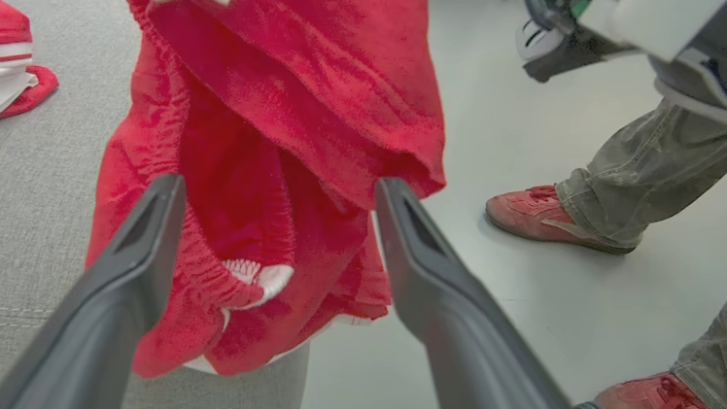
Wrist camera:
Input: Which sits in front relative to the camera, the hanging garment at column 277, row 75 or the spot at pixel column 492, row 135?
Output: the hanging garment at column 277, row 75
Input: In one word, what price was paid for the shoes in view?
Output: Unknown; the photo can't show that.
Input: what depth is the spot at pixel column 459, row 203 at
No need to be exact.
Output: around 987 millimetres
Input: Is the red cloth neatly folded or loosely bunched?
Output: The red cloth is loosely bunched and hanging down.
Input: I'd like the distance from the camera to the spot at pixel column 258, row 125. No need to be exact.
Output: around 127 millimetres
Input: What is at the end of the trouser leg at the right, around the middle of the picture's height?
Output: A reddish shoe
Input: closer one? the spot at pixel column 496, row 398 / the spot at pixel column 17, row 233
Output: the spot at pixel column 496, row 398
